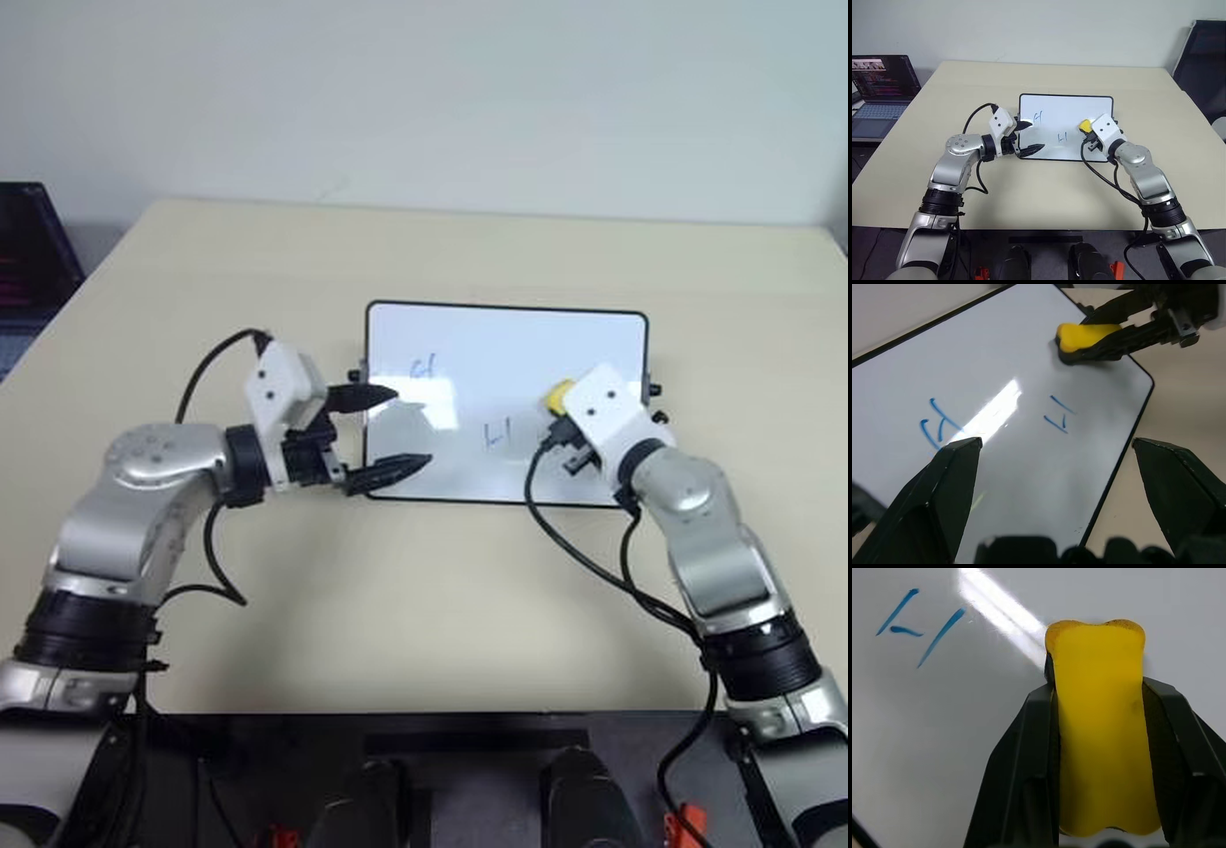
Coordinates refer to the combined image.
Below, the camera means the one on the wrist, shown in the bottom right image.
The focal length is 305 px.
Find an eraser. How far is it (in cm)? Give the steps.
Position in the image: (1098, 726)
Endpoints: (1095, 624), (1110, 826)
Apparent size = √((1110 - 1095)² + (826 - 624)²) = 203 px
Physical size ≈ 6.0 cm
Distance from the camera = focal length · physical size / apparent size = 305 · 6.0 / 203 = 9.0 cm
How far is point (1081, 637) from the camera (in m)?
0.099
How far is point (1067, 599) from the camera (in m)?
0.124
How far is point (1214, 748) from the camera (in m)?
0.066
